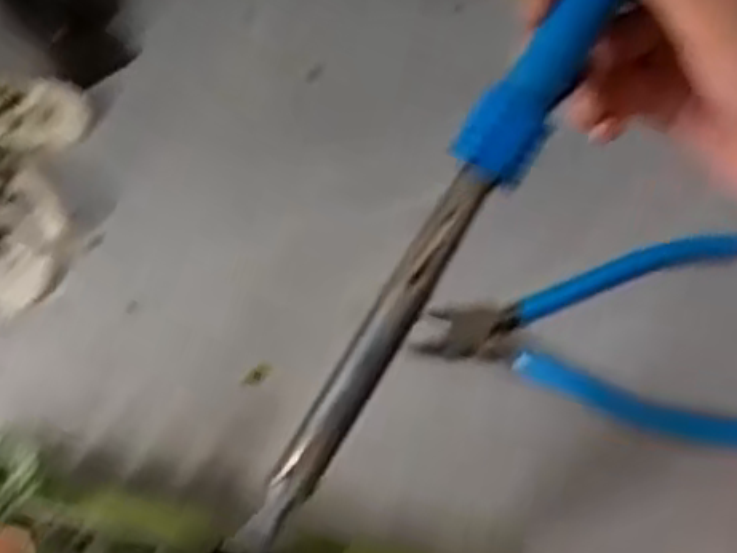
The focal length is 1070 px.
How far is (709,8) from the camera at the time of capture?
313mm

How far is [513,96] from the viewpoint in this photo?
324 millimetres

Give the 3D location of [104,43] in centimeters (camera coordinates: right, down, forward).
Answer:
(-14.9, -13.2, 61.2)

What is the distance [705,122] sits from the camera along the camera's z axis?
33.5 centimetres

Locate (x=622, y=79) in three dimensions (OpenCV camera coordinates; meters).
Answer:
(0.088, -0.068, 0.360)

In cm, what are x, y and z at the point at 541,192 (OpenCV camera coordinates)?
(7.9, -3.9, 48.2)

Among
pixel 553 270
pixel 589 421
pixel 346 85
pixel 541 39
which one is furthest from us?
pixel 346 85

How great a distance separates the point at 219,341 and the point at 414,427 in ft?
0.328

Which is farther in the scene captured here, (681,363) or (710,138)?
(681,363)

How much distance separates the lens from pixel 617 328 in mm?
448

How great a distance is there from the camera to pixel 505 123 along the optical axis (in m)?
0.324

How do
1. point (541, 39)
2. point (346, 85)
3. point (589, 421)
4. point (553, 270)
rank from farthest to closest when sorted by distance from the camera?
1. point (346, 85)
2. point (553, 270)
3. point (589, 421)
4. point (541, 39)

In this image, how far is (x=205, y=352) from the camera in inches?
19.26

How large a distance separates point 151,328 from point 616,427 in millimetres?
217

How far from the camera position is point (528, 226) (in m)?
0.494

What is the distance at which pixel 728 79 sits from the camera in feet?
1.051

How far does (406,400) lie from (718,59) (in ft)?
0.655

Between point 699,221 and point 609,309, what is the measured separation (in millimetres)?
69

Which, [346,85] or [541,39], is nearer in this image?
[541,39]

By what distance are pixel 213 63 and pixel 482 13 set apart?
0.149 meters

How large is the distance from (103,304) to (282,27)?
0.675 ft

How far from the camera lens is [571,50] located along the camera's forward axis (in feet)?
1.064

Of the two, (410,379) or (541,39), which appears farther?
(410,379)
